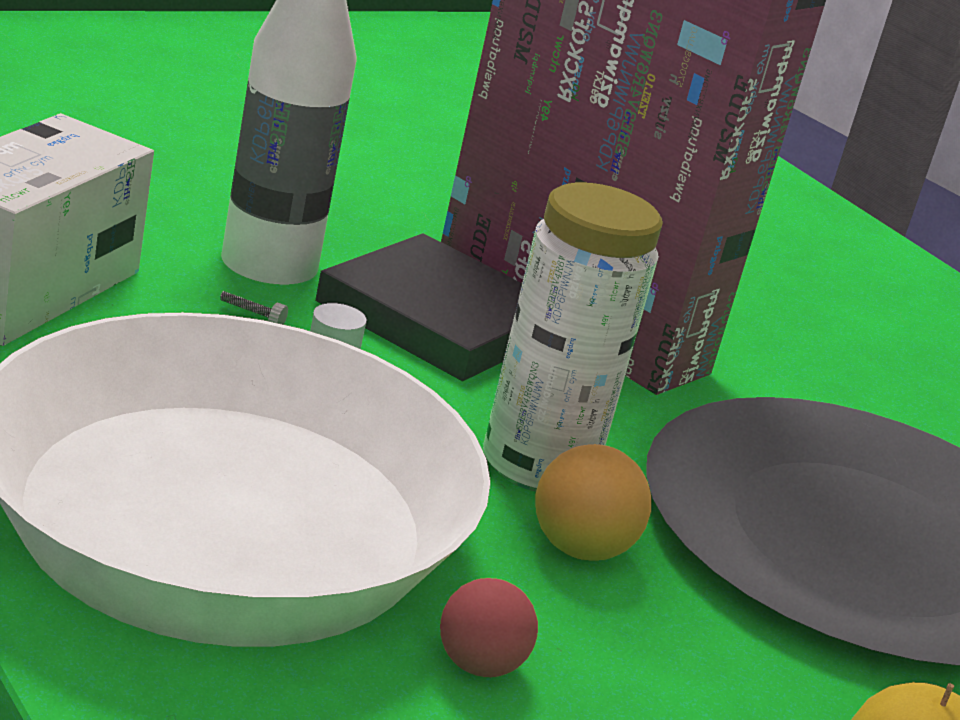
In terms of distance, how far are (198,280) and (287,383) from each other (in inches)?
6.08

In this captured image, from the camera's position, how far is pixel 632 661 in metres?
0.814

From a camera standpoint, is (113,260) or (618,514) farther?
(113,260)

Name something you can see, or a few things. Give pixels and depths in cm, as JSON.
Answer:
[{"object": "cap", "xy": [339, 323], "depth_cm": 100.0}, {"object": "bolt", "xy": [271, 314], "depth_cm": 101.3}]

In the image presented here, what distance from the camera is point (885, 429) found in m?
1.038

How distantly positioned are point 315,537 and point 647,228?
21.8 cm

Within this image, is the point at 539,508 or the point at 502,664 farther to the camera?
the point at 539,508

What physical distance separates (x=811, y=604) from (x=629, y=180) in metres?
0.283

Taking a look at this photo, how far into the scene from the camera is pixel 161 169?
1181mm

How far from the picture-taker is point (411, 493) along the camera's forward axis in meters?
0.883

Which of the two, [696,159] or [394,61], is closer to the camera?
[696,159]

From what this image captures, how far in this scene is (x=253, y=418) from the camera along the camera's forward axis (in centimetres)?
92.3

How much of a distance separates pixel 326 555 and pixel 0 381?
173mm

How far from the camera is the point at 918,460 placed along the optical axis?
40.12 inches

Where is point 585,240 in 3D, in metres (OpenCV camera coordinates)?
(0.051, -0.057, 0.855)

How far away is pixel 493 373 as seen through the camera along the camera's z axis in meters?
1.028

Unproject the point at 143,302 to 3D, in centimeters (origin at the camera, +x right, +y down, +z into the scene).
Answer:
(-19.2, -3.3, 101.6)

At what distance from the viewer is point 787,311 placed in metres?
1.189
